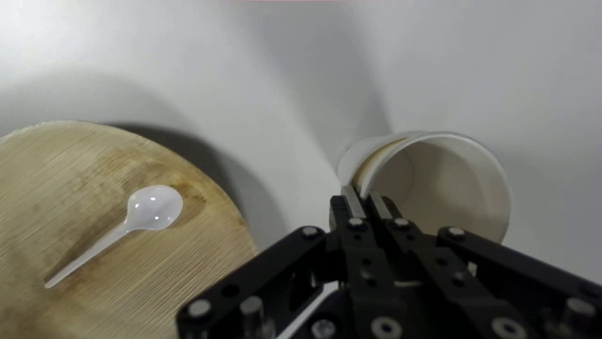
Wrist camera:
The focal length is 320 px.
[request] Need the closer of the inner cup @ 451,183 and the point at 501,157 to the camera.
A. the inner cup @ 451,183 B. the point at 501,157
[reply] A.
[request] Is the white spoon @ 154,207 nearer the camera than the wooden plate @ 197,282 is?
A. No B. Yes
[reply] B.
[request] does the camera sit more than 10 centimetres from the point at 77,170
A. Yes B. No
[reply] A.
